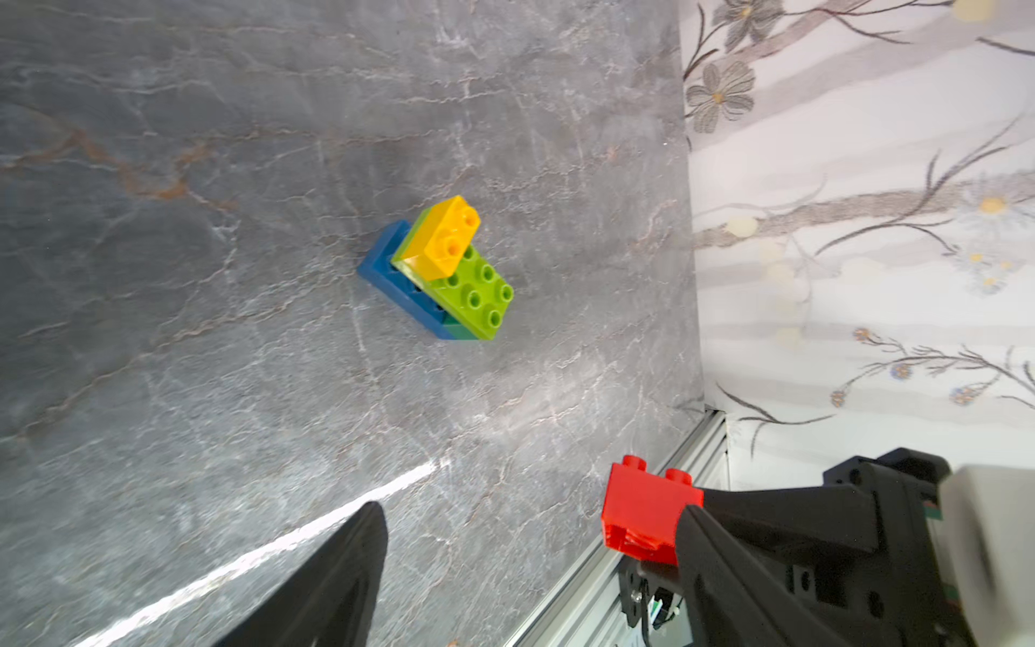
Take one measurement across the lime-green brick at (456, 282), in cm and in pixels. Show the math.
True span ≈ 3.3 cm
Edges: (438, 304), (480, 256)
Apparent span = sqrt((480 - 438)^2 + (304 - 256)^2) = 64 px
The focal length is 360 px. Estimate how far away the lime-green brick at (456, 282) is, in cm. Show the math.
Distance from the camera = focal length * true span / apparent span = 360 * 3.3 / 64 = 18.6 cm
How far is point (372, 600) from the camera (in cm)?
8.8
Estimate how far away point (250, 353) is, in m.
0.156
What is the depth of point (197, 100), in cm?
14.6
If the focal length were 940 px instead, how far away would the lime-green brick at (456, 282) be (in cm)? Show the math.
Distance from the camera = focal length * true span / apparent span = 940 * 3.3 / 64 = 48.5 cm
